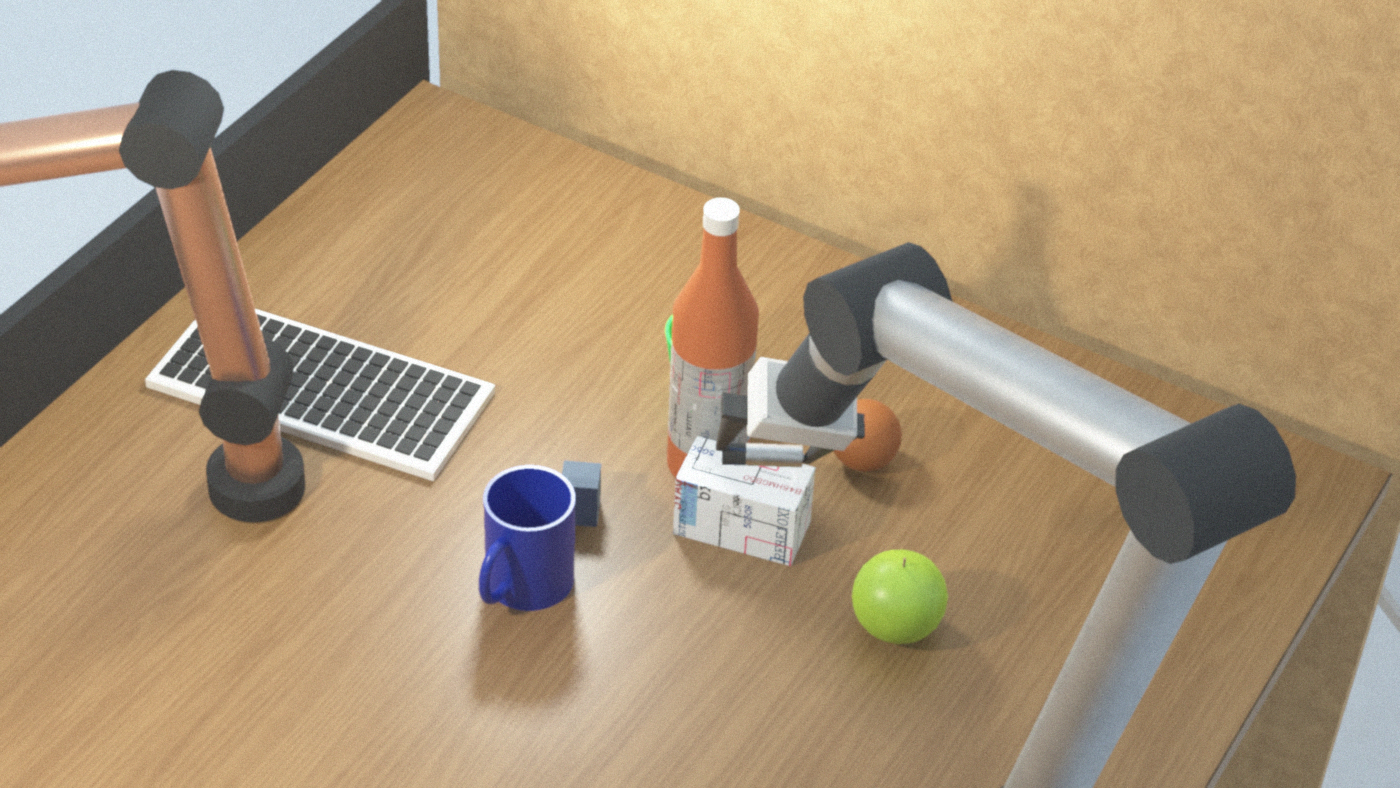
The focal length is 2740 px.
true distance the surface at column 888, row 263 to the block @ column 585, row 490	56 cm
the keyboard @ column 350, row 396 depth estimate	256 cm
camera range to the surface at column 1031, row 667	237 cm
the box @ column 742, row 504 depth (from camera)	242 cm
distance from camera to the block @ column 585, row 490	244 cm
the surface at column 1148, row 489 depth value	167 cm
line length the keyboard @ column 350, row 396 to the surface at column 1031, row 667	68 cm
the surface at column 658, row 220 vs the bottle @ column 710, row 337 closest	The bottle @ column 710, row 337
